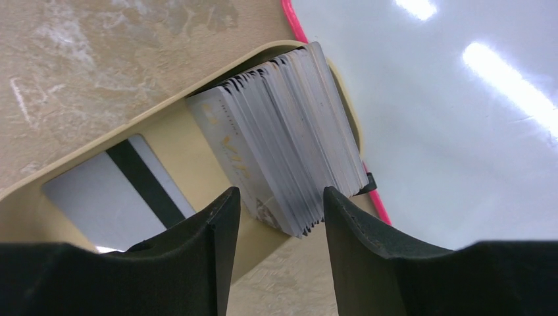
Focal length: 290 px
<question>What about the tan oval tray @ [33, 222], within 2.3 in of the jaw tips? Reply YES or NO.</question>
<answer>NO</answer>
